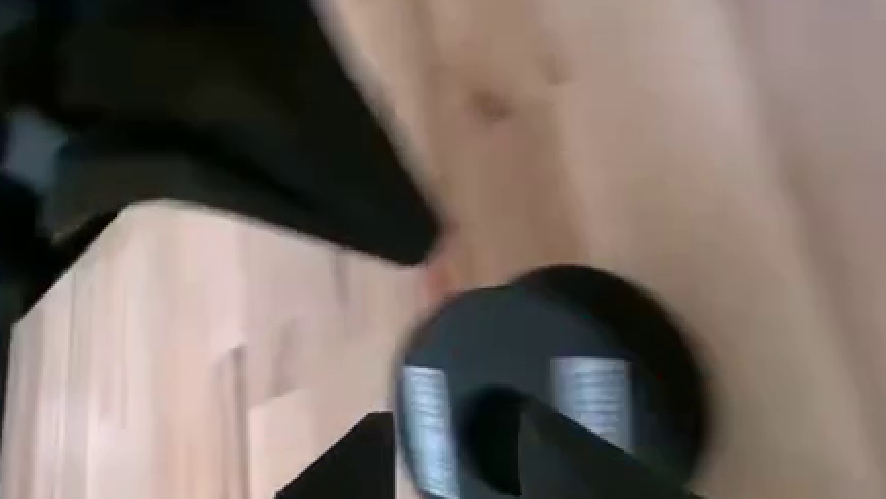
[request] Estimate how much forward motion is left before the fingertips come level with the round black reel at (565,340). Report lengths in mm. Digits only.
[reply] 36
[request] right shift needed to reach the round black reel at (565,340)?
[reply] Yep
